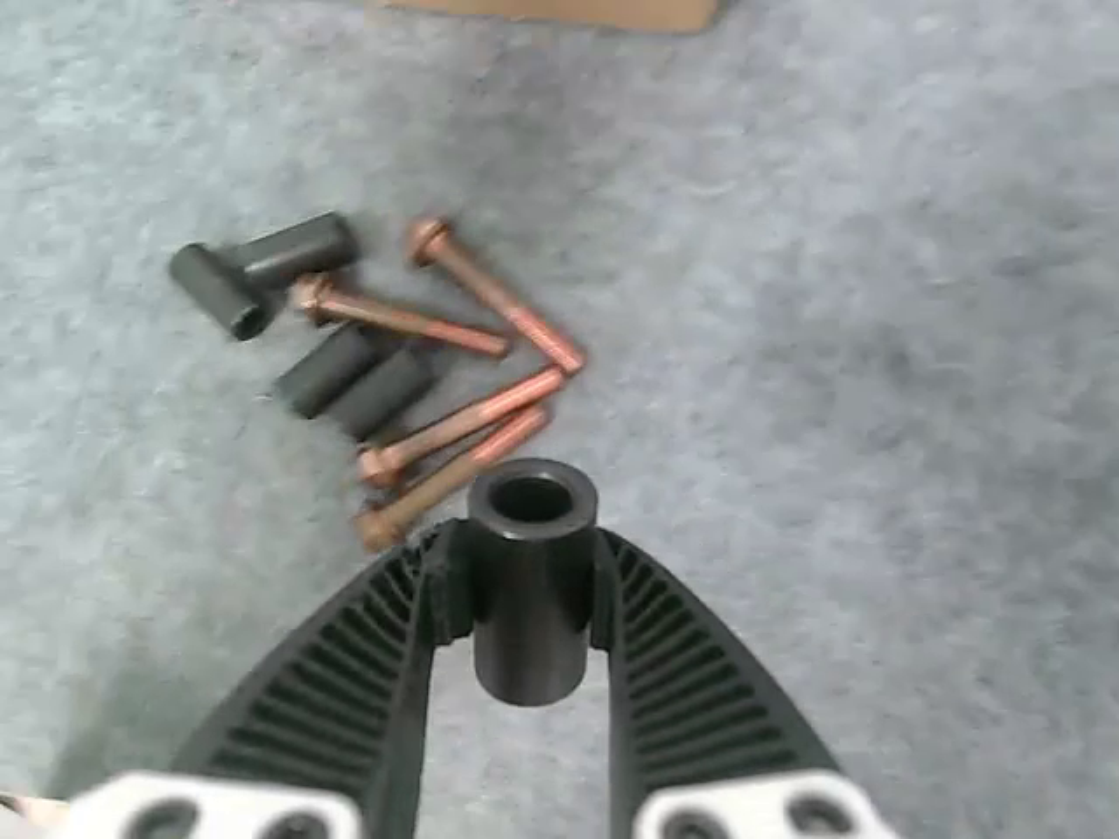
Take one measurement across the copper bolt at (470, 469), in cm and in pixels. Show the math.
Actual size ≈ 7.3 cm
Edge pixels: (363, 539), (548, 420)
Apparent size = sqrt((548 - 363)^2 + (539 - 420)^2) = 220 px
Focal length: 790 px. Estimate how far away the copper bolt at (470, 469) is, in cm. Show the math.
Depth = focal length * actual size / apparent size = 790 * 7.3 / 220 = 26.2 cm
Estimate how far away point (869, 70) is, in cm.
27.4
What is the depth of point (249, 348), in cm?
28.5
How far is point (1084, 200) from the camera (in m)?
0.264
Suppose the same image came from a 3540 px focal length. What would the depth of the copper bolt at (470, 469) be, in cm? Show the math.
Depth = focal length * actual size / apparent size = 3540 * 7.3 / 220 = 117.5 cm
